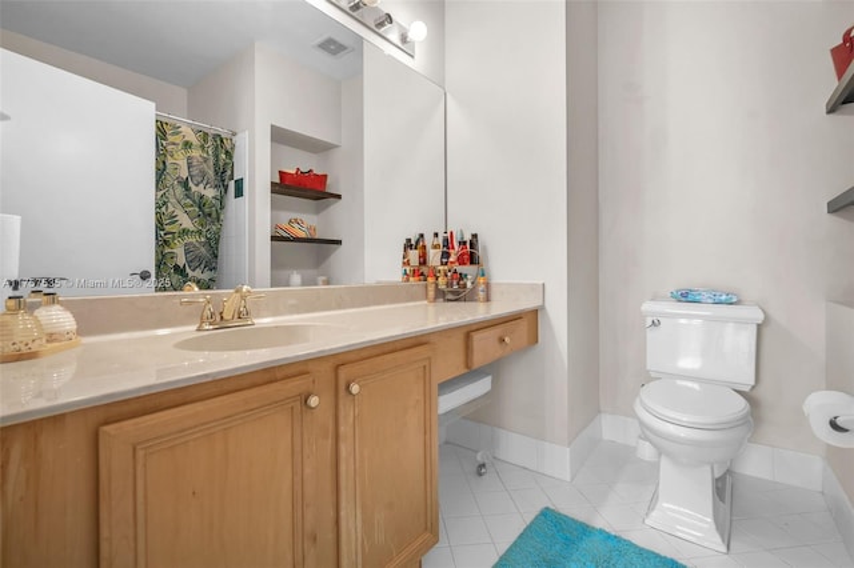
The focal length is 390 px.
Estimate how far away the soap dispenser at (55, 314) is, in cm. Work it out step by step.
Edge pixels: (43, 292), (66, 342)
Actual span: about 11.8 cm
Apparent span = sqrt((66 - 43)^2 + (342 - 292)^2) = 55 px
Depth = focal length * actual span / apparent span = 390 * 11.8 / 55 = 83.7 cm
